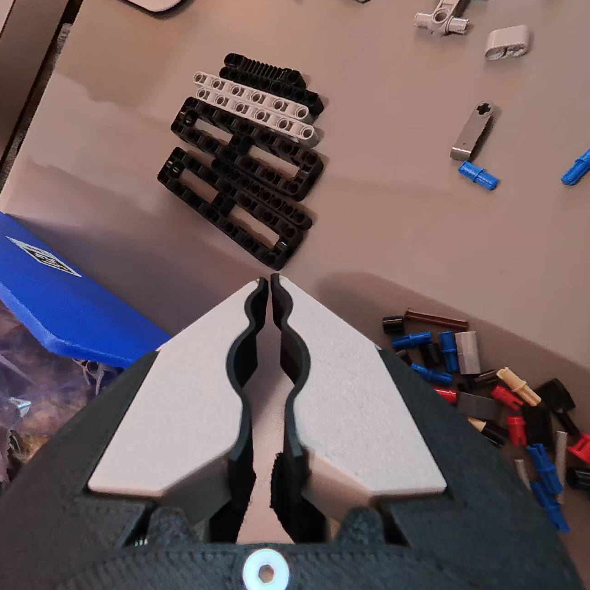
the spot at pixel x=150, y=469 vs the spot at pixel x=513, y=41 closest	the spot at pixel x=150, y=469
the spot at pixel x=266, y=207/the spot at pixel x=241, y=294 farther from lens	the spot at pixel x=266, y=207
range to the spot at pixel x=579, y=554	12.6 centimetres
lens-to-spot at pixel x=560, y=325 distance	14.3 centimetres
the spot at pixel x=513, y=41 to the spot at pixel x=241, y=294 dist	15.3 centimetres
